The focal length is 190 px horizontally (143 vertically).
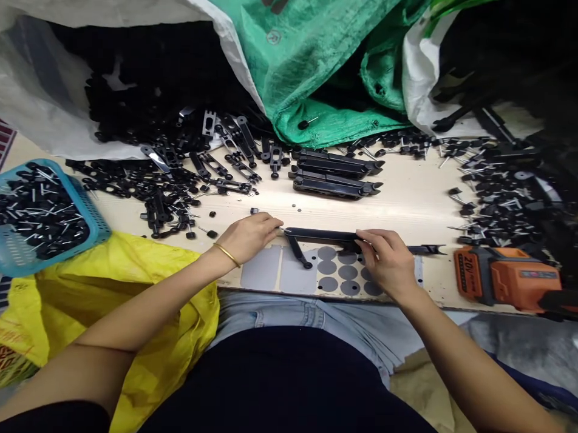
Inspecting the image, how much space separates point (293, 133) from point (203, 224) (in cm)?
29.0

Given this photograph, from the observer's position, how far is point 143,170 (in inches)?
14.60

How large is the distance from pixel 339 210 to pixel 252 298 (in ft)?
0.971

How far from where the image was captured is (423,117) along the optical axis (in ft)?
1.201

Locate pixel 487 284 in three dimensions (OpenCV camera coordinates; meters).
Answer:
(0.296, 0.135, 0.304)

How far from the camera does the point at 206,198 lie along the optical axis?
1.225 feet

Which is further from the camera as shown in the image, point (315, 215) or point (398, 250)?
point (315, 215)

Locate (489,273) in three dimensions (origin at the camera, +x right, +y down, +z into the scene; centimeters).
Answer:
(30.0, 11.4, 30.6)

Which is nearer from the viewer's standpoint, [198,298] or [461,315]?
[198,298]

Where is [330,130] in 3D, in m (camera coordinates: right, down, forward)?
(0.080, -0.220, 0.381)

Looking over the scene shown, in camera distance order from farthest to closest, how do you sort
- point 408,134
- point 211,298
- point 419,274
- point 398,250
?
point 408,134 > point 419,274 > point 211,298 > point 398,250

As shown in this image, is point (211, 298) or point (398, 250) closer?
point (398, 250)

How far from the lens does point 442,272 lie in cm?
35.1

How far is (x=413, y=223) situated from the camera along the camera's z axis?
37.3cm

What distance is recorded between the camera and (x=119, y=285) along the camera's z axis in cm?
41.3

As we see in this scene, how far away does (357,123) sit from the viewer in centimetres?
37.9

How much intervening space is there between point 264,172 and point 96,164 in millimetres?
354

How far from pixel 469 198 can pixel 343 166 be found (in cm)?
24.9

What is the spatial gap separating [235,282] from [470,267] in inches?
15.58

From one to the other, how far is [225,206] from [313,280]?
0.249 metres

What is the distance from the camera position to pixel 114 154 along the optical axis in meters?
0.339

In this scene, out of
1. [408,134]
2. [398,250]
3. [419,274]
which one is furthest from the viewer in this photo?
[408,134]

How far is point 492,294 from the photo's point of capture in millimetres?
300
